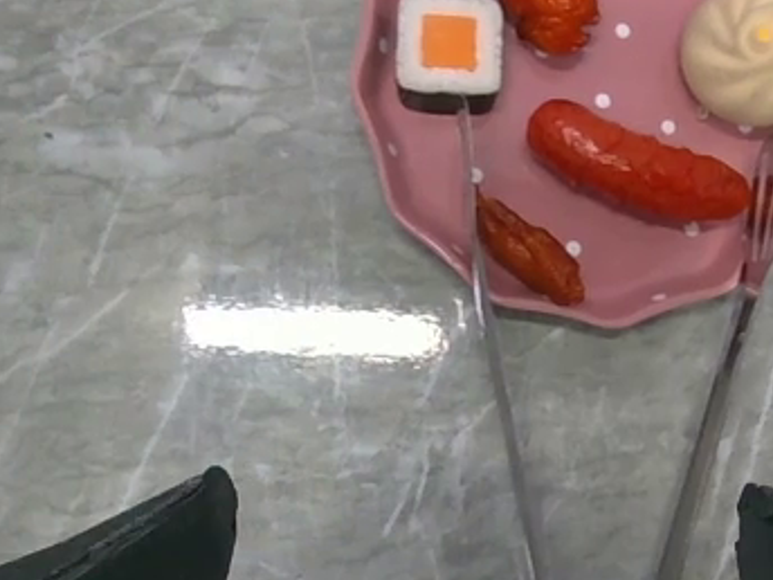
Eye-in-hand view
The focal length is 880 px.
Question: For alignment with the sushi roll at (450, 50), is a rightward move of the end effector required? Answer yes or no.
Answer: no

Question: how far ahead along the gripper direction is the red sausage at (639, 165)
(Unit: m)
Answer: about 0.206 metres

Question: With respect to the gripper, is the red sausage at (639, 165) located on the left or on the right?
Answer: right

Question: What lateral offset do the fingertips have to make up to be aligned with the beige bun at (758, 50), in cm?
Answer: right by 9.5 centimetres

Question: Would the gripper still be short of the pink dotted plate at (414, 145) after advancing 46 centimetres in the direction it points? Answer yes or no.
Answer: no

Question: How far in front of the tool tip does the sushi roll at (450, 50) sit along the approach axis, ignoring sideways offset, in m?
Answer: about 0.234 metres

